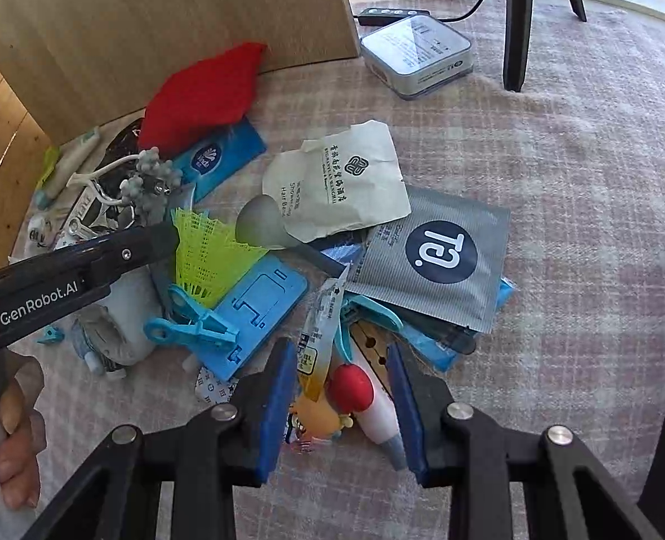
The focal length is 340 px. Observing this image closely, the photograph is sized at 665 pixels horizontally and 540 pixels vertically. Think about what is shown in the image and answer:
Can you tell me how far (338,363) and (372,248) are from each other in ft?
0.20

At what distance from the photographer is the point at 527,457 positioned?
2.46 inches

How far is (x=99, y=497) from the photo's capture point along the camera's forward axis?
0.05m

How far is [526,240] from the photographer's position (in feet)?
0.55

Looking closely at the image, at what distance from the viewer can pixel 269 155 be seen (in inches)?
9.54

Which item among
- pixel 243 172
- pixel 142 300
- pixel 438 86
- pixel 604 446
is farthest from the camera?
pixel 243 172

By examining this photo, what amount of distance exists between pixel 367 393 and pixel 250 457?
83mm

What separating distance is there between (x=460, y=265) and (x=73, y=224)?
1.047 feet

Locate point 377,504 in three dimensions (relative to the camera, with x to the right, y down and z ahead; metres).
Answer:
(0.022, 0.122, 0.147)

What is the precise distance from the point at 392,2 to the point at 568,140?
0.23 m

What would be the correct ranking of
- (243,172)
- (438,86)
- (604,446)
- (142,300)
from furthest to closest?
(243,172)
(438,86)
(142,300)
(604,446)

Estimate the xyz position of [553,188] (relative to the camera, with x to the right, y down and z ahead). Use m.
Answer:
(0.131, -0.047, 0.168)

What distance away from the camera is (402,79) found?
203 millimetres

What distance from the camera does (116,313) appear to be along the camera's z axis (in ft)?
0.58

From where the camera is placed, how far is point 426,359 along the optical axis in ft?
0.52

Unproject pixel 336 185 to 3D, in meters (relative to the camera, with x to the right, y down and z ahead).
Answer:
(0.002, -0.048, 0.192)

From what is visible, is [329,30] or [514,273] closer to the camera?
[514,273]

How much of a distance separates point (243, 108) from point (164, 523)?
0.32m

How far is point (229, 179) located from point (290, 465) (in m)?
0.20

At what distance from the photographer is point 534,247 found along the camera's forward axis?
0.16m

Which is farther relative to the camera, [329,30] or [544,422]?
[329,30]

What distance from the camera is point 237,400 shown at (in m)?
0.09
